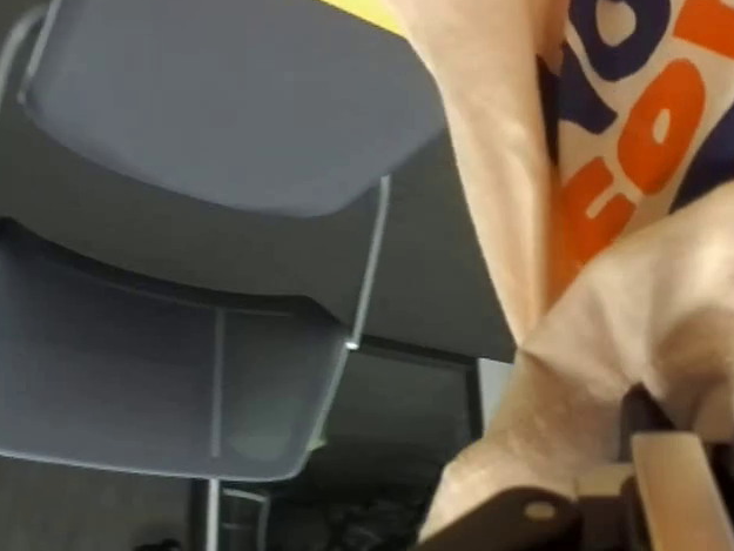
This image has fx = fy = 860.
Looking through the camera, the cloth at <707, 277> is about 147mm away.
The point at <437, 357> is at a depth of 3797mm.
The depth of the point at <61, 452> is 1187mm.
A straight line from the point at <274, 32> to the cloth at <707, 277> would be 969mm long.
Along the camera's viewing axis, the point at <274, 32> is 1060mm out.
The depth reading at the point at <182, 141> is 1252mm.
